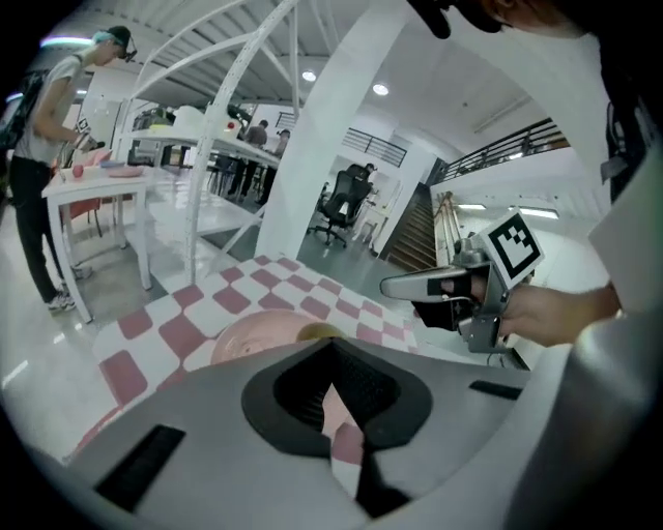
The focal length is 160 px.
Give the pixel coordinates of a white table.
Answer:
[94,182]

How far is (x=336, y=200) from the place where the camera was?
1.998 metres

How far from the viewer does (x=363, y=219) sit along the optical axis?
10.462ft

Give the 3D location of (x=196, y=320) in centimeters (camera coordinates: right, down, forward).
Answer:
(-26.1, 11.4, 24.4)

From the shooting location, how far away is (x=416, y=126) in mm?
4103

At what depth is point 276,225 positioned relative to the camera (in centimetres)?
88.8

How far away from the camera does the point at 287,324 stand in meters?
0.325

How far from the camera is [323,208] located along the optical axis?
2077 mm

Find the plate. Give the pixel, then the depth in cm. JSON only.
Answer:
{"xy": [250, 337], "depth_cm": 26.7}

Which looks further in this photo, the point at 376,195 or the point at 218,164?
the point at 376,195

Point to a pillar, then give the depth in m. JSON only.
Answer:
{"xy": [332, 124], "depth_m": 0.675}

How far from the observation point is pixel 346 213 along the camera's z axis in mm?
2069

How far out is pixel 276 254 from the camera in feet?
1.980

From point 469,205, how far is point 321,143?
491.7 centimetres

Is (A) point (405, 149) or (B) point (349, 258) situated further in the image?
(A) point (405, 149)

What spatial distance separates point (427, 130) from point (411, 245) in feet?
15.368

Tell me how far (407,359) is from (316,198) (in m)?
1.049

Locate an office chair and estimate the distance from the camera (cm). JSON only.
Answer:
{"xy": [341, 202], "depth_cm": 199.5}

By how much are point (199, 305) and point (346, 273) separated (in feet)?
5.348

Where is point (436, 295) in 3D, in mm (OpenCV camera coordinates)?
(118, 36, 151)

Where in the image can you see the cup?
(315, 331)

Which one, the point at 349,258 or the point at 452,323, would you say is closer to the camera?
the point at 452,323
